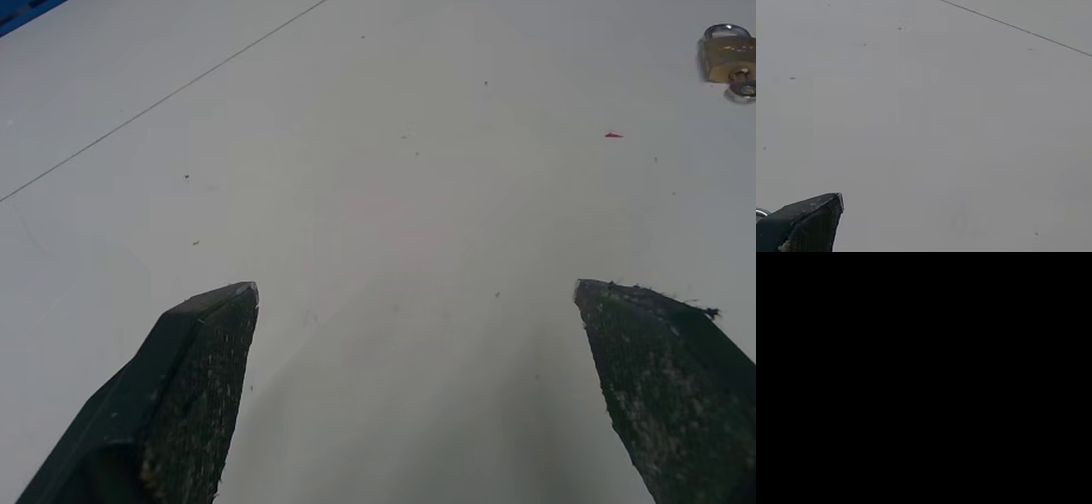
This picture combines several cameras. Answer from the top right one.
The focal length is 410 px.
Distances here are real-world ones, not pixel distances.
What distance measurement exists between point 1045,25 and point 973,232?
0.657ft

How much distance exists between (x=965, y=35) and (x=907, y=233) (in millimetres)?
171

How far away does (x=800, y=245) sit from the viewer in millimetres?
74

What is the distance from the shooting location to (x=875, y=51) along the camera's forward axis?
26.7 cm

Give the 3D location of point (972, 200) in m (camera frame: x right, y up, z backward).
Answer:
(0.021, -0.032, -0.175)

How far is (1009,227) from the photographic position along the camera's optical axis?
0.163 metres

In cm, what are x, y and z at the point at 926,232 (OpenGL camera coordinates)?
(0.1, -4.2, -16.0)

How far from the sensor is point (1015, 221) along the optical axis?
166 mm

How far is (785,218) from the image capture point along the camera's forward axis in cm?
7.7

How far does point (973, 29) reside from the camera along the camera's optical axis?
0.298 m

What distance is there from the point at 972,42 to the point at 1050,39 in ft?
0.190

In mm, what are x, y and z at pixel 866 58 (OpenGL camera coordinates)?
(-35, 41, -260)

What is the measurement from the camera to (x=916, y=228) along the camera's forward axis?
161 mm

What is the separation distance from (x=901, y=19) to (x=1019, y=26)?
86 millimetres

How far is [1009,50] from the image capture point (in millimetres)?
278

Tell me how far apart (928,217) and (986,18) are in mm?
192

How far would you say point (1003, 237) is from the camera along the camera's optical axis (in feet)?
0.522
